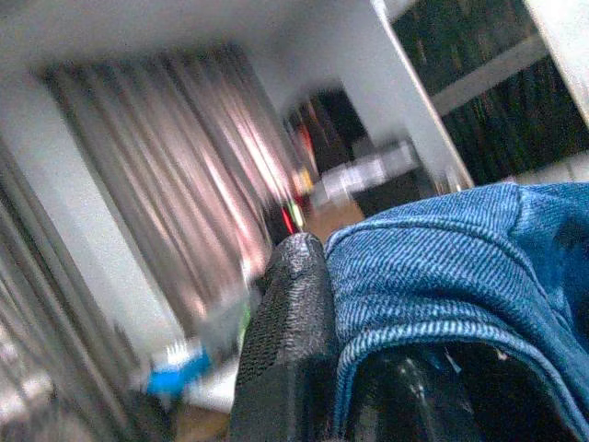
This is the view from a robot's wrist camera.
In terms of distance from the camera, by what margin does the spot at pixel (569, 315) exceed the spot at pixel (446, 268)?
-> 2.1 centimetres
In this image, which is closer: the spot at pixel (533, 208) or the spot at pixel (455, 281)?
A. the spot at pixel (533, 208)
B. the spot at pixel (455, 281)
-> B
Camera distance of the spot at pixel (278, 270)?
A. 7.4 centimetres
B. 12.5 centimetres
-> A
distance camera the spot at pixel (249, 359)
A. 3.0 centimetres
B. 1.5 centimetres
C. 6.1 centimetres
-> C
